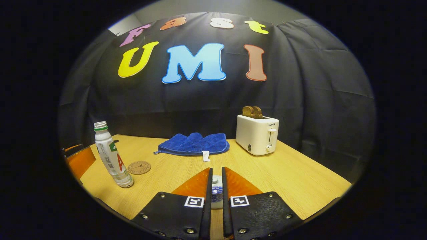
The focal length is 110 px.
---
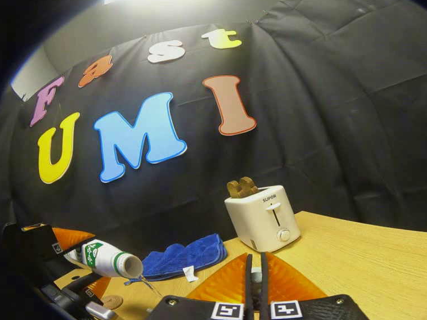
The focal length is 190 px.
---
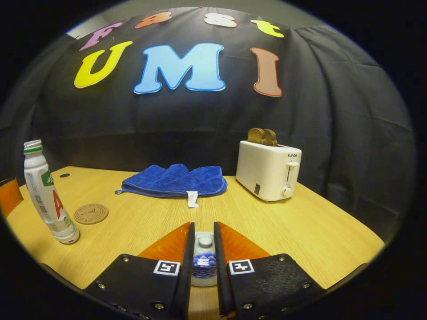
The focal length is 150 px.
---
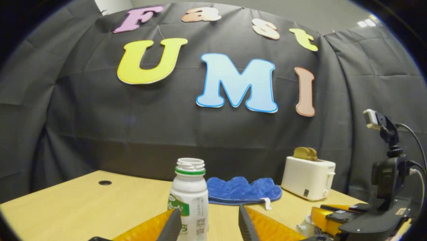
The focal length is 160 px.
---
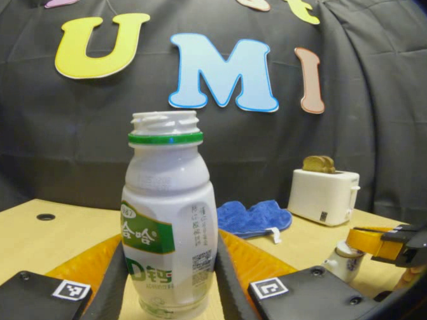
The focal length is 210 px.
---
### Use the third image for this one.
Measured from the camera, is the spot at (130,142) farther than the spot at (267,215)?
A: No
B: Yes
B

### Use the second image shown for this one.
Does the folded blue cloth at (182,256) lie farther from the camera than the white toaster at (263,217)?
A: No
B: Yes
B

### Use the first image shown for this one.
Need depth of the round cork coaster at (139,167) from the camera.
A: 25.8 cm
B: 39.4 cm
A

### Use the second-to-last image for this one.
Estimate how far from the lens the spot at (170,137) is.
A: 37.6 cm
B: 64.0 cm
B

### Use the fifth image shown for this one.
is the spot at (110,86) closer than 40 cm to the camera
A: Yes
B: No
B

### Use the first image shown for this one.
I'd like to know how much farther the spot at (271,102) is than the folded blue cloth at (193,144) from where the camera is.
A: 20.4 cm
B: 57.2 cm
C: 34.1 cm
A

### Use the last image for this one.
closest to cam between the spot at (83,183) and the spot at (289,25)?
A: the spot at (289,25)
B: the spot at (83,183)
B

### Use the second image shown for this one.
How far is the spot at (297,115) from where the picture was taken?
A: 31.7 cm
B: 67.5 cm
B

